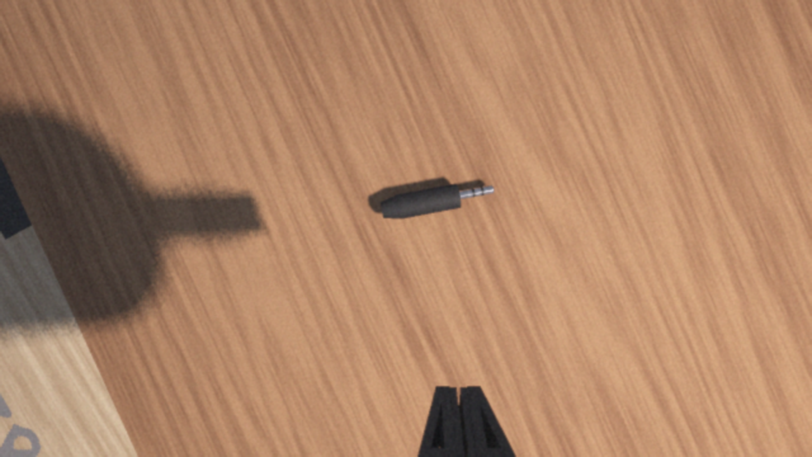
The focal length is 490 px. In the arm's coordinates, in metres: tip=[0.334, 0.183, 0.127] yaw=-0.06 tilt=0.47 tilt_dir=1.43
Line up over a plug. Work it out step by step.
Plug: at (429, 201)
Going straight down, the gripper lands at: (425, 323)
Error right in the image ≈ 0.000 m
Error up in the image ≈ 0.048 m
Image right, in the arm's axes = (cos(yaw), sin(yaw)) = (cos(-0.06), sin(-0.06)) = (0.998, -0.060)
Image up, in the arm's axes = (-sin(yaw), cos(yaw)) = (0.060, 0.998)
Move = error right · image right + error up · image up = 0.000 · (0.998, -0.060) + 0.048 · (0.060, 0.998) = (0.003, 0.048) m
Target = tip + move = (0.334, 0.183) + (0.003, 0.048) = (0.337, 0.231) m
Length of the move = √(0.003² + 0.048²) = 0.048 m
Lined up already (within 0.02 m)? 0.048 ≥ 0.02, so no
